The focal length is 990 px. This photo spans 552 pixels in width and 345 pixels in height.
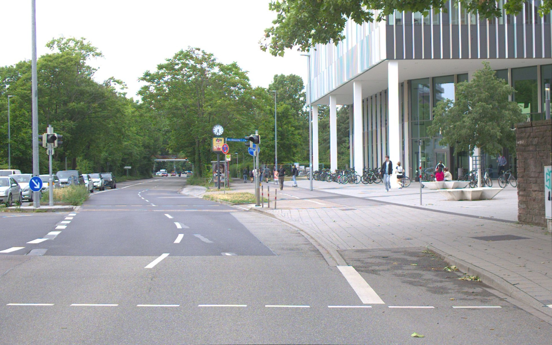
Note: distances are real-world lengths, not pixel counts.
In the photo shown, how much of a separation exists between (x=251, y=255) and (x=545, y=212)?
7649 millimetres

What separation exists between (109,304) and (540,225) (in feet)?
43.6

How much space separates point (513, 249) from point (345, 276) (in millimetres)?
4205

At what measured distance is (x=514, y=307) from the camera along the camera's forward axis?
11.1 meters

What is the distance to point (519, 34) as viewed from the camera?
6272cm

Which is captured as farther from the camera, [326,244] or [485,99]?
[485,99]

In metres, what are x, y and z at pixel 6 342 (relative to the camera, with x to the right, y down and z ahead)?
(-2.37, 1.53, 8.72)

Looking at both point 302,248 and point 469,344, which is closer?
point 469,344

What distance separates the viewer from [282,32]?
1857 centimetres

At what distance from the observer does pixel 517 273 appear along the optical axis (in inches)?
537

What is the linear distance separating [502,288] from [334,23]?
853 centimetres

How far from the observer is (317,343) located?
346 inches

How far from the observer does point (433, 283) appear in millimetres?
13469

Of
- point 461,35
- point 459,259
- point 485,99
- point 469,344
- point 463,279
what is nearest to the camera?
point 469,344

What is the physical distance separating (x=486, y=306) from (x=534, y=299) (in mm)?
708

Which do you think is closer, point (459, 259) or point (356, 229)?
point (459, 259)

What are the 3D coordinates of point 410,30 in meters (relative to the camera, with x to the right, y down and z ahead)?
(8.59, -8.73, 62.30)

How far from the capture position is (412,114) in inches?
3044

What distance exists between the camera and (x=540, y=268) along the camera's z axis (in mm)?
14200

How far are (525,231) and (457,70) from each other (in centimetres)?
5168

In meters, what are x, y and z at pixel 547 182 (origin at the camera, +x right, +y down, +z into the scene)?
(6.02, 0.30, 21.67)

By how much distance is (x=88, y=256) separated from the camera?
17.4 meters

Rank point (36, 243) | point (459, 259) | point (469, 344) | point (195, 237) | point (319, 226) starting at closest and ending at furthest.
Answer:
point (469, 344) → point (459, 259) → point (36, 243) → point (195, 237) → point (319, 226)
